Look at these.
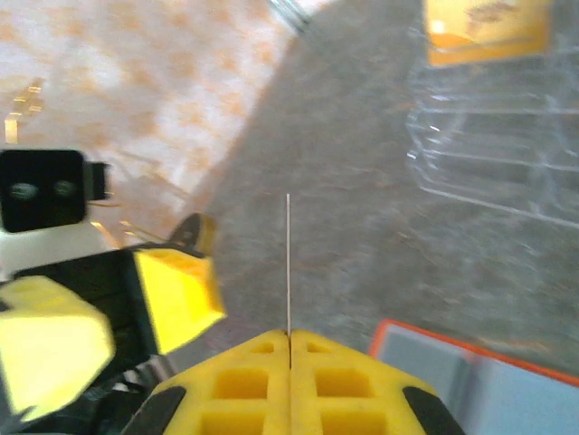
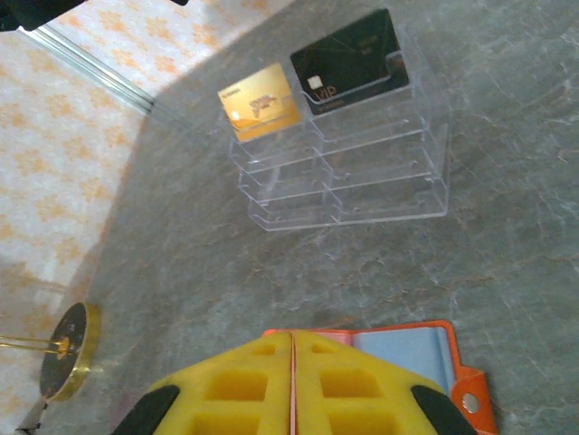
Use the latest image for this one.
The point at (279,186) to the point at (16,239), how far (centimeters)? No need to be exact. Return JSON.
{"value_cm": 58}
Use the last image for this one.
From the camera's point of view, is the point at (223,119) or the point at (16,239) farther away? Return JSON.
{"value": "point at (16,239)"}
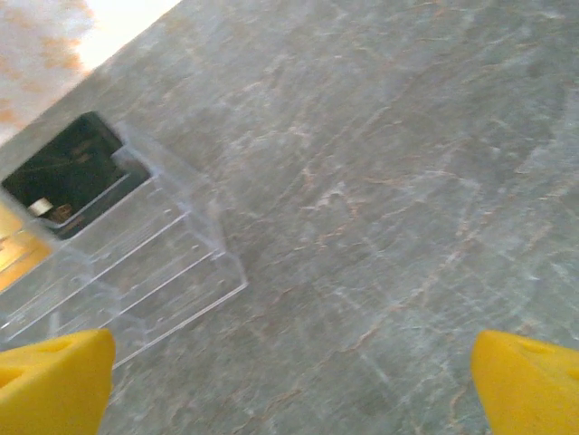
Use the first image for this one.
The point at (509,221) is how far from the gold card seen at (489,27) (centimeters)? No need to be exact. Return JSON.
{"value_cm": 13}
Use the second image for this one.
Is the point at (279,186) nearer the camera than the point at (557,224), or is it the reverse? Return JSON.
{"value": "point at (557,224)"}
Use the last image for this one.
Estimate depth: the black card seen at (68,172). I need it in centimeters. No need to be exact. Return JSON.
{"value_cm": 22}
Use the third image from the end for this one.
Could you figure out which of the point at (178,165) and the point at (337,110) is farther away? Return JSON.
{"value": "point at (178,165)"}
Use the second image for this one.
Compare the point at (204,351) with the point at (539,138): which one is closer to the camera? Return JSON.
{"value": "point at (539,138)"}
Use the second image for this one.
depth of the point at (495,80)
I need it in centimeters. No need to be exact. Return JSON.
{"value_cm": 29}
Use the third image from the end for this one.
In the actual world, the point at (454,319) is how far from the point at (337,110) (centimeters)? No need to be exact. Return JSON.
{"value_cm": 33}
